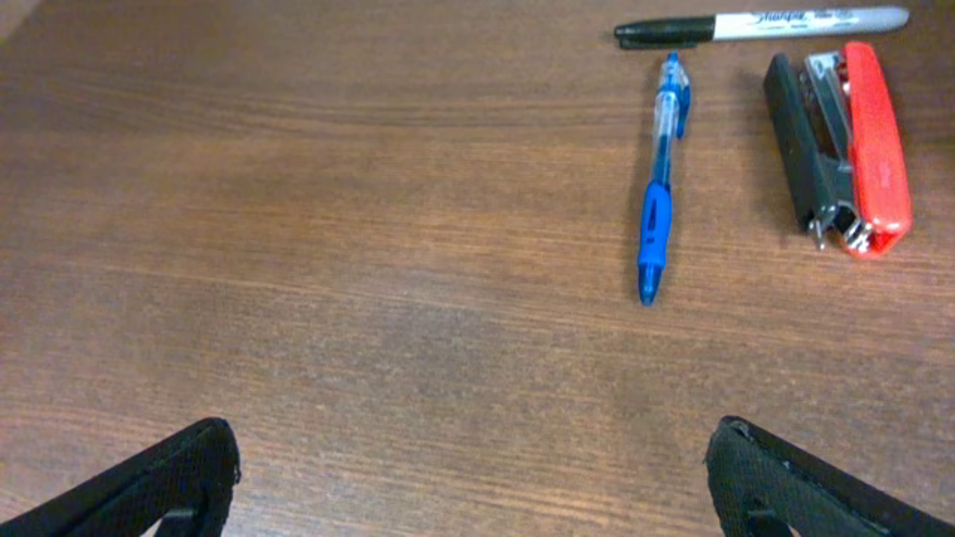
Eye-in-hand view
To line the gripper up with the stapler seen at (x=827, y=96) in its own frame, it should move 0.151 m to the right and 0.049 m up.
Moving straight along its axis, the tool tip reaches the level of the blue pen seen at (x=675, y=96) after 0.177 m.
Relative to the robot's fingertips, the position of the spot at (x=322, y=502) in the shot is lower.
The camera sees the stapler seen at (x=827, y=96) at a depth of 0.207 m.
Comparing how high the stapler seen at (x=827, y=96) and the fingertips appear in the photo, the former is higher.
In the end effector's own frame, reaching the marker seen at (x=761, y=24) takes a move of 0.146 m to the right, 0.077 m up and 0.207 m forward.
